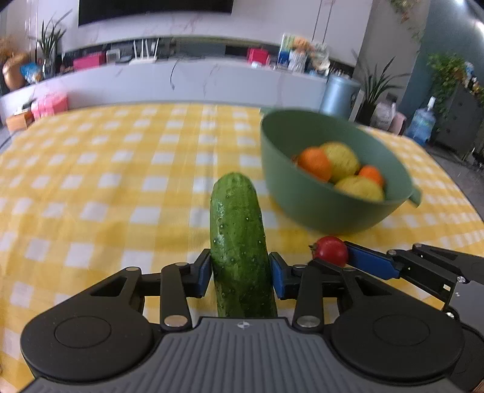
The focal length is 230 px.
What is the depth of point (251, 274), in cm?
12.5
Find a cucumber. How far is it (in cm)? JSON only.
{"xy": [239, 242], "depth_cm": 13.5}
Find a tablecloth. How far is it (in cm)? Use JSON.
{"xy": [91, 181], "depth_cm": 24.6}
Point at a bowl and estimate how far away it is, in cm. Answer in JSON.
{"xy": [318, 209], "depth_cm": 19.7}
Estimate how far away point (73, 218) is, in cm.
20.0
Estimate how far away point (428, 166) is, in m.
0.467
